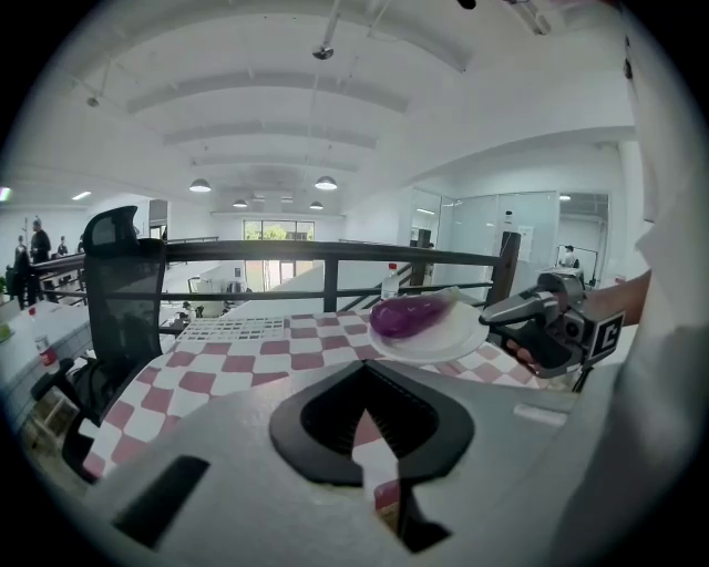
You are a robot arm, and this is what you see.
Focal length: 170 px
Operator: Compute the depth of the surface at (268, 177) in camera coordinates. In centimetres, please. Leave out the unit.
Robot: 442.4
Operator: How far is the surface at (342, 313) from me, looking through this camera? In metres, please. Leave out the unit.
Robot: 0.713
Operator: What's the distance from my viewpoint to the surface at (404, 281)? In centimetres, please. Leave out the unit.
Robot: 284.1
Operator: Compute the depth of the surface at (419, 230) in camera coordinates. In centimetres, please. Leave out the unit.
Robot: 264.0
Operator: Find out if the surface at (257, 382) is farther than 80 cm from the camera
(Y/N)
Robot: N
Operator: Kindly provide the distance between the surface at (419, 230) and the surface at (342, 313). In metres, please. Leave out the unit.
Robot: 2.417
